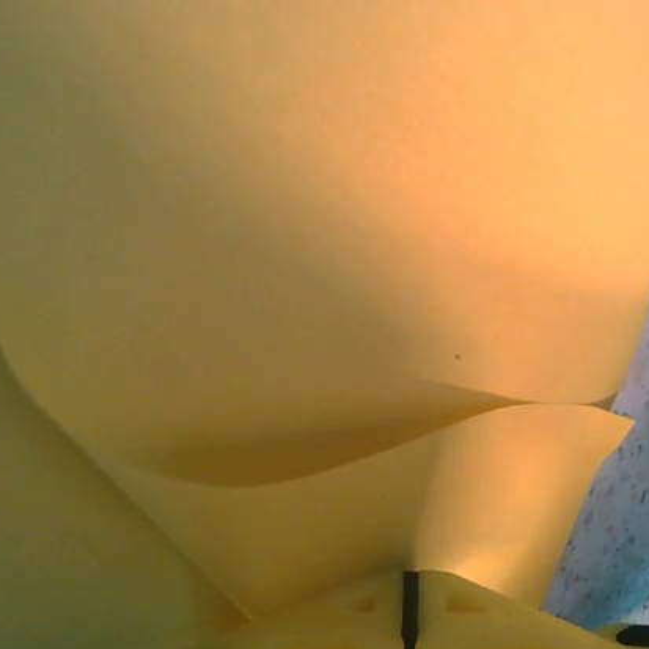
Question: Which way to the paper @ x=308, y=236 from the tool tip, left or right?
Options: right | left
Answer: left

